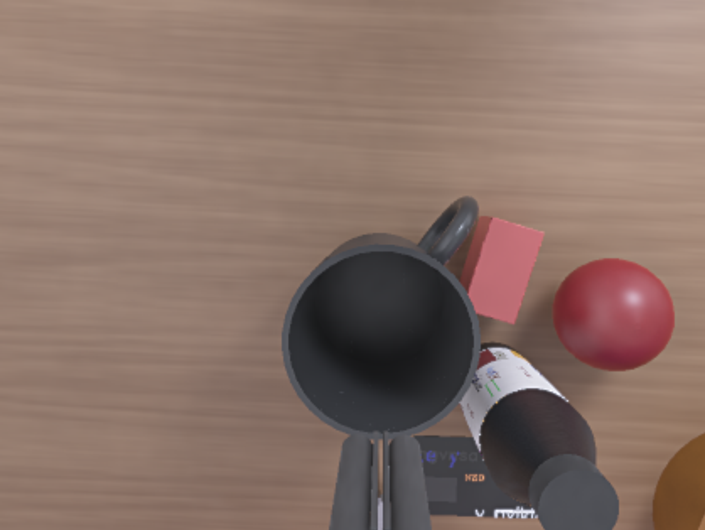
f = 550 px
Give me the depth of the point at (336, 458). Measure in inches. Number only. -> 14.4
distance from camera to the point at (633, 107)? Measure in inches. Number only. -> 13.2
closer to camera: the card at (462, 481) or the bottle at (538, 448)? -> bottle
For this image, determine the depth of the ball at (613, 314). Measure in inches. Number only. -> 11.2
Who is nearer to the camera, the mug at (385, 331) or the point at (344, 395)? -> point at (344, 395)
